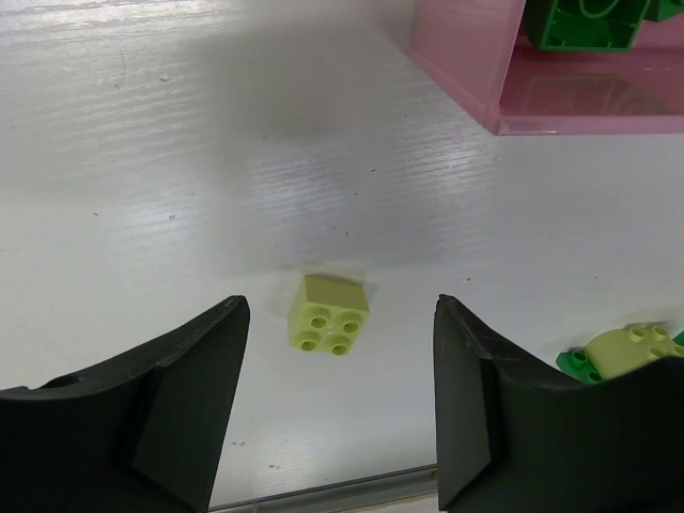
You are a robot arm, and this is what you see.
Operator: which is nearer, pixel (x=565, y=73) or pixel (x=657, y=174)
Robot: pixel (x=565, y=73)
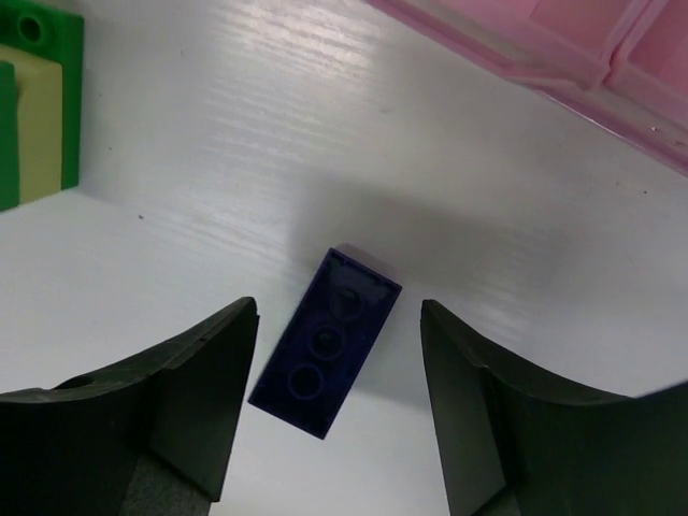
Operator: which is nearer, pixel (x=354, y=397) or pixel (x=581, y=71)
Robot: pixel (x=581, y=71)
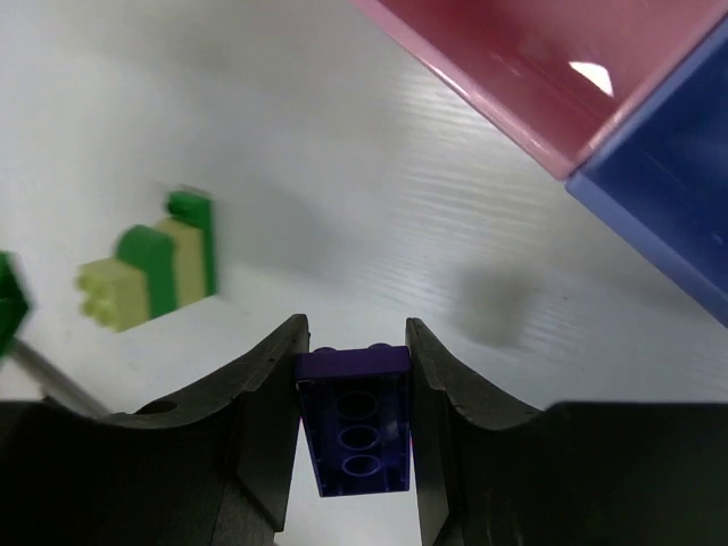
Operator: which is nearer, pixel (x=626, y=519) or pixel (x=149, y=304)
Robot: pixel (x=626, y=519)
